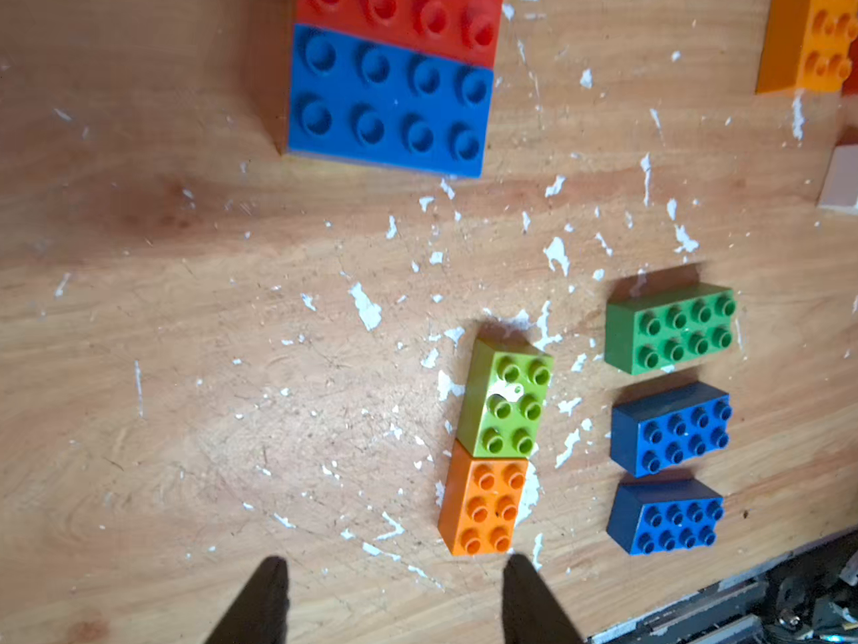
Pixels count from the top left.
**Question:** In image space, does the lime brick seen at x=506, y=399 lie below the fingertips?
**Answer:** nope

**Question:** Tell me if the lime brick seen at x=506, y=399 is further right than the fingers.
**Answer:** yep

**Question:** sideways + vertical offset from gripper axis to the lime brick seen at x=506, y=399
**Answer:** right by 5.1 cm, down by 3.1 cm

